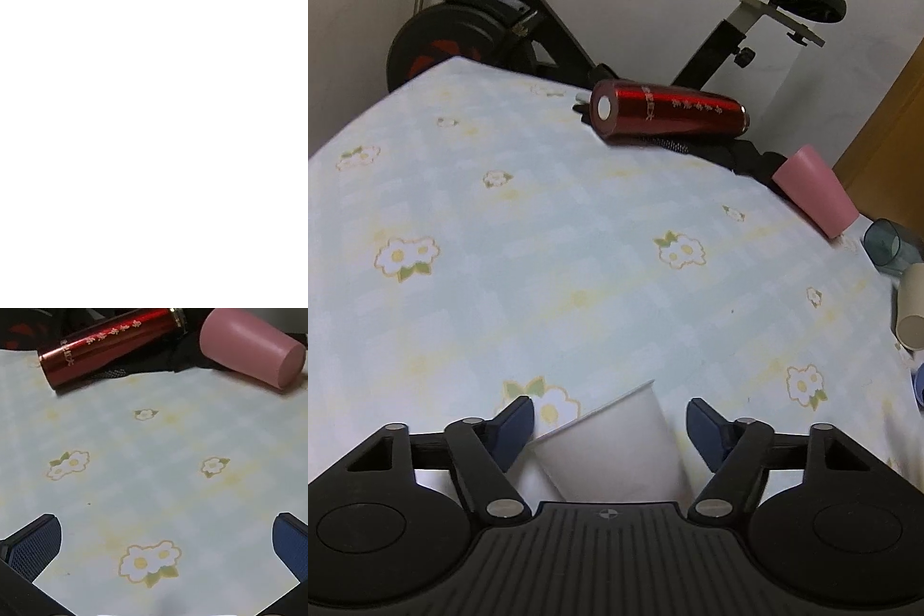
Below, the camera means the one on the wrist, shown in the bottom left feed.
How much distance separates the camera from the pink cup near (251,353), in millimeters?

Estimated at 364 mm.

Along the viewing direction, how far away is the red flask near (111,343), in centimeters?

About 45.3 cm from the camera.

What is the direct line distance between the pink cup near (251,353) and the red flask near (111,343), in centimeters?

About 18.7 cm.

